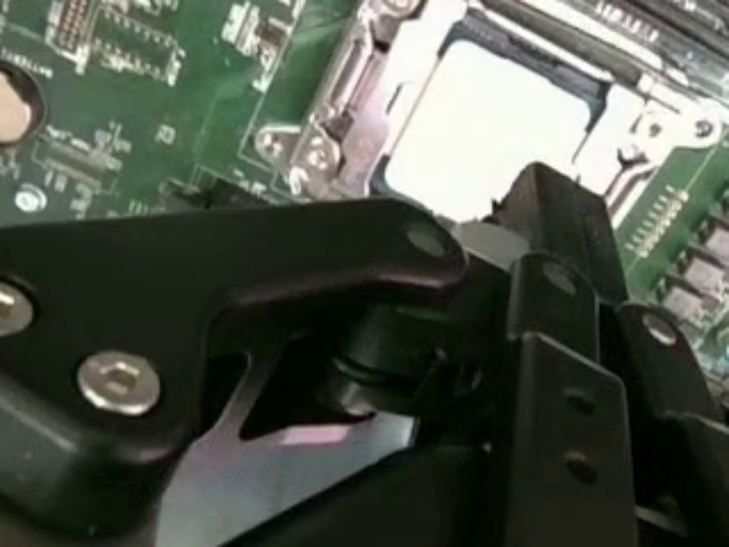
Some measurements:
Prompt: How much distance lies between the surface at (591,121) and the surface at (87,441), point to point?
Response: around 17.2 cm

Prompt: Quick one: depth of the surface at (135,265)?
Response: around 9.0 cm

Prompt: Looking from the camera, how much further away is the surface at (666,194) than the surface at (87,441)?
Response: around 15.9 cm

